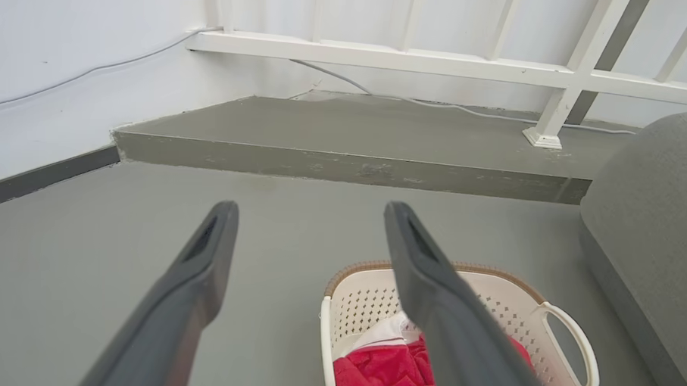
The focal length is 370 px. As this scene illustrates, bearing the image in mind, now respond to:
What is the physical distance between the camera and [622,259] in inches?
23.11

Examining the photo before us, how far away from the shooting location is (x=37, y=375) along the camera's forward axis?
16.78 inches

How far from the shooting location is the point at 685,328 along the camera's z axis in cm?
47.6

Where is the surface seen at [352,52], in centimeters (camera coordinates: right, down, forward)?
(1.8, -30.0, 79.1)

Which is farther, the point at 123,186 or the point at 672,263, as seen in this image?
the point at 123,186

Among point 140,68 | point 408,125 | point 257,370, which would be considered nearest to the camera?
point 257,370

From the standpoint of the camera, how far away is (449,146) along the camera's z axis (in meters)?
0.894

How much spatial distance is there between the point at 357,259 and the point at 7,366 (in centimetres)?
54.0

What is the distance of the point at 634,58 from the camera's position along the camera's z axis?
1.022 meters

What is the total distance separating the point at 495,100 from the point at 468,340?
3.860 feet

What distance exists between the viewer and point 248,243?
25.96 inches

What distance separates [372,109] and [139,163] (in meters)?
0.597

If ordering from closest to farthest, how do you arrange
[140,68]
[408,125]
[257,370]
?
[257,370] < [140,68] < [408,125]

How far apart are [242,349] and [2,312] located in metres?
0.366

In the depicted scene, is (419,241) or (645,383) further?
(645,383)

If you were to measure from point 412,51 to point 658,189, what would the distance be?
0.490 metres

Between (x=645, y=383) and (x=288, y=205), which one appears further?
(x=288, y=205)

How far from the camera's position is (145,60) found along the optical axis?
71.1cm

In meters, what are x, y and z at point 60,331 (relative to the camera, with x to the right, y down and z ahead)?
(-0.403, 0.200, 0.474)

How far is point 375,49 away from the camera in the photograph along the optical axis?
0.796 meters

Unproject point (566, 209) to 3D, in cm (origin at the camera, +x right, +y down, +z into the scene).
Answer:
(49.4, 3.6, 87.7)

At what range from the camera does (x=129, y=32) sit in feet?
2.164

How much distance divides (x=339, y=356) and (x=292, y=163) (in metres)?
0.436
